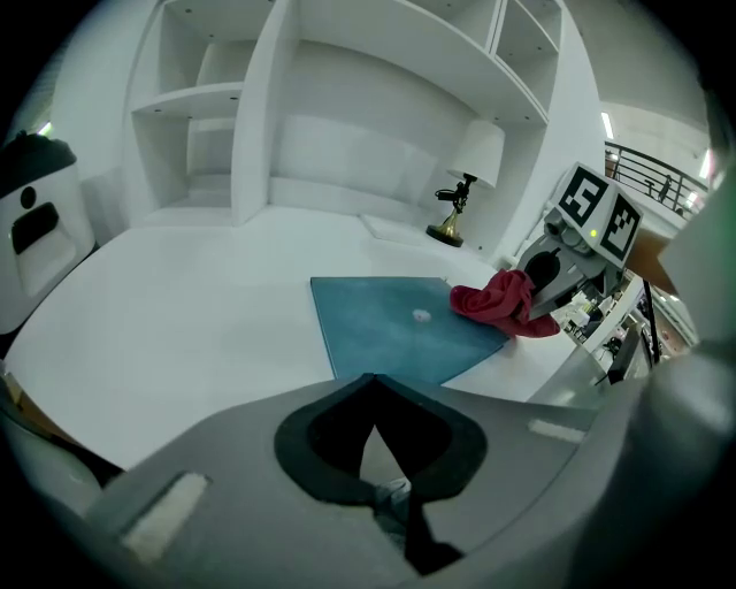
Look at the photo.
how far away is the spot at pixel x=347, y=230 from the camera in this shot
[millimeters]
383 mm
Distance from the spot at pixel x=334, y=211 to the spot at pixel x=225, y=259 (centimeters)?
38.9 cm
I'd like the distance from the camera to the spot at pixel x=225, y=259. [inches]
7.1 in
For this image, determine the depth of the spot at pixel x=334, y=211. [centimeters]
50.3 cm
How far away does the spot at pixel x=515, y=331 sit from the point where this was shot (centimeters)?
18.8 cm
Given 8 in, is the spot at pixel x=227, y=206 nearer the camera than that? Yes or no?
no
